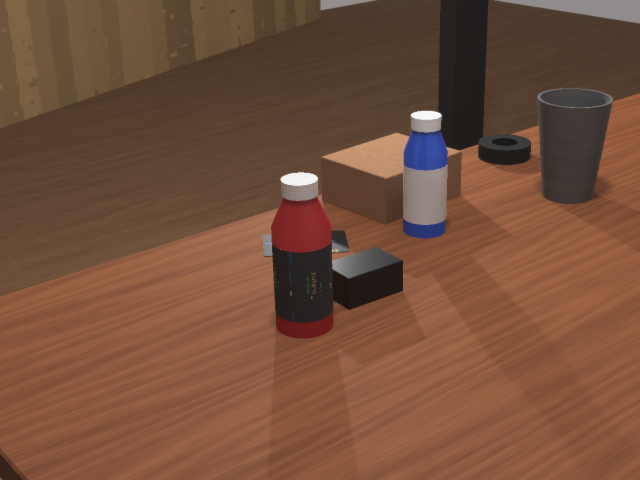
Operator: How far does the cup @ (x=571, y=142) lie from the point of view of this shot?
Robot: 104.4 centimetres
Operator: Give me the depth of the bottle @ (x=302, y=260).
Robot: 79.2 centimetres
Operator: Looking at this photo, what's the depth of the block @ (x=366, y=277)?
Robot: 86.4 centimetres
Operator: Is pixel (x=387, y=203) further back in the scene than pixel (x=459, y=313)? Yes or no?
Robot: Yes
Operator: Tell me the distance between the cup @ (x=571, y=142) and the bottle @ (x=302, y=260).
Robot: 39.6 centimetres
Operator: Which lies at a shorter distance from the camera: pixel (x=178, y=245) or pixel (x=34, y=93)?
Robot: Pixel (x=178, y=245)
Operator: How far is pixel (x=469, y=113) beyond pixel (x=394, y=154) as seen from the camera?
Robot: 171.6 centimetres
